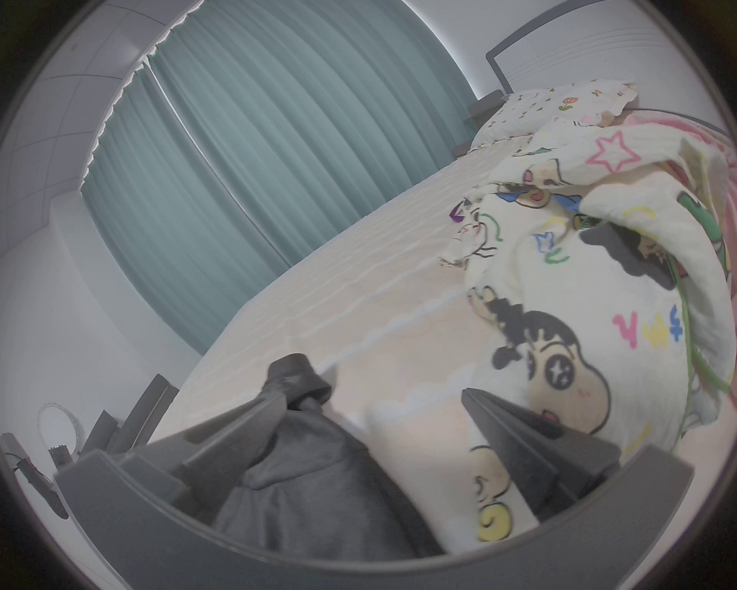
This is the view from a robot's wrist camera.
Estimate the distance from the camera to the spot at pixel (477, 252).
13.3 centimetres
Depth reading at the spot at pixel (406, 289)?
21.2 centimetres
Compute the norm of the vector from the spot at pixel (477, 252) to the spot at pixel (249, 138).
148.6 centimetres
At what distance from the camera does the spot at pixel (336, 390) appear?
15.3 centimetres
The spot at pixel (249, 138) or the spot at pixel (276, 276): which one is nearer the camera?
The spot at pixel (249, 138)
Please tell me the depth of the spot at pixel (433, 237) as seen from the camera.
27.4 centimetres
